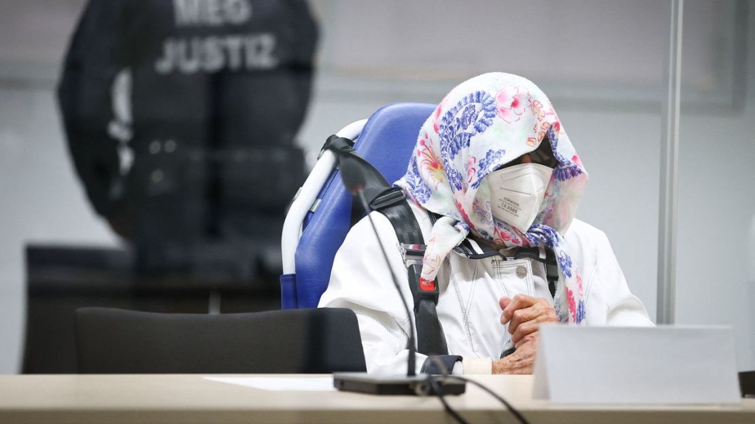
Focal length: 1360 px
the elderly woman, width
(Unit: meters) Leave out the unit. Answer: 0.50
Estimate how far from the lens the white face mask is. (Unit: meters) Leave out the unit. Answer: 2.32
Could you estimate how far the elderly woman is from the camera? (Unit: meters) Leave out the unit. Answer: 2.33
